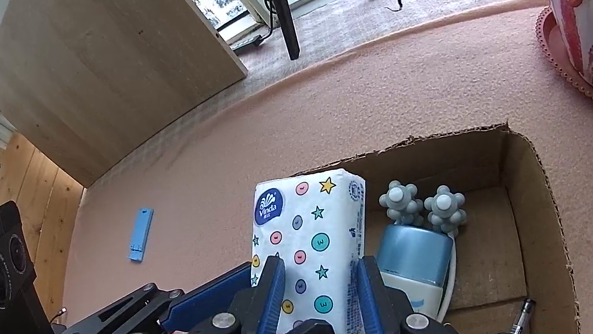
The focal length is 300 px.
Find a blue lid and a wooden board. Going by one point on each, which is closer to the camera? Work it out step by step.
Blue lid: at (412, 253), depth ≈ 15.3 cm
Wooden board: at (103, 51), depth ≈ 32.3 cm
Depths: 15.3 < 32.3
Closer to the camera: blue lid
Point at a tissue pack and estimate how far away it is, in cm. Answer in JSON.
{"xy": [308, 220], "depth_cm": 12.1}
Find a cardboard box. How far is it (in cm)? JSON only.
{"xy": [510, 246], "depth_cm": 16.0}
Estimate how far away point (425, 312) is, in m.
0.14
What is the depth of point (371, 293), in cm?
9.1
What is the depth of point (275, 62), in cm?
37.4
